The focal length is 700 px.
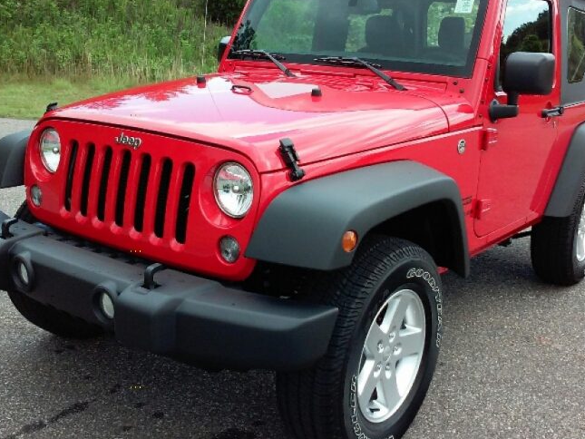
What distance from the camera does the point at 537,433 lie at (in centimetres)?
297

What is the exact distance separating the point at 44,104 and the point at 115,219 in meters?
11.0

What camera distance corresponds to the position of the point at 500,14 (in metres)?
3.48

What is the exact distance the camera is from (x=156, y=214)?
2540 mm

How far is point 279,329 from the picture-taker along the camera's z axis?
219cm

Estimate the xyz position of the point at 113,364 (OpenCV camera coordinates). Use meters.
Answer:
(-0.88, 0.71, 3.46)

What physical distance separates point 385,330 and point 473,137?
114 cm

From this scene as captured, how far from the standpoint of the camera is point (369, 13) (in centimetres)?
368

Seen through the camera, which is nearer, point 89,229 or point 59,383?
point 89,229

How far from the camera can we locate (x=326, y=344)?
229cm

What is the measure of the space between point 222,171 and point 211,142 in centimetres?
11

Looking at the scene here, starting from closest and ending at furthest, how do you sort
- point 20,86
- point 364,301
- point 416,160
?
point 364,301 < point 416,160 < point 20,86

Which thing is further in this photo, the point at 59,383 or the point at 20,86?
the point at 20,86

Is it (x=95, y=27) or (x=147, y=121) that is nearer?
(x=147, y=121)

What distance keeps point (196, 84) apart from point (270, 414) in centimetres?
163

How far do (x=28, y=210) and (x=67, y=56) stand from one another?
1404 cm

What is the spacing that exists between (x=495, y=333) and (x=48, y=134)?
8.62 ft

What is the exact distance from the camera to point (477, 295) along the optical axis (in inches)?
180

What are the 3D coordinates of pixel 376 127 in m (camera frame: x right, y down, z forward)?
(0.34, -0.37, 2.80)

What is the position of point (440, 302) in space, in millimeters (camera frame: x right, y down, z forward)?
(617, 346, 2896)

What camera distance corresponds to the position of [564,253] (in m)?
4.45

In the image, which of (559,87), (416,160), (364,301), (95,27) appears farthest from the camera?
(95,27)

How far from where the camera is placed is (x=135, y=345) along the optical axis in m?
2.29
